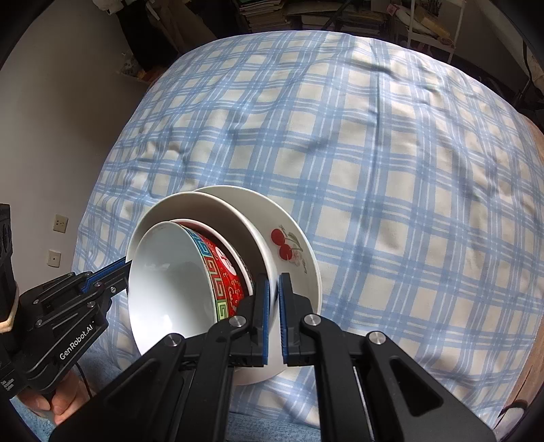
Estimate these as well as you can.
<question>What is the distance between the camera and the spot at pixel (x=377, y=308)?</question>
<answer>15.9 cm</answer>
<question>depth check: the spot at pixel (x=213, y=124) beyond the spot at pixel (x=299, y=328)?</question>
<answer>yep</answer>
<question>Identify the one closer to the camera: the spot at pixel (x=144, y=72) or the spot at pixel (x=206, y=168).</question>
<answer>the spot at pixel (x=206, y=168)</answer>
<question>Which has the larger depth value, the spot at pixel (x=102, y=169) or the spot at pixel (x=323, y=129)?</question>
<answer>the spot at pixel (x=102, y=169)</answer>
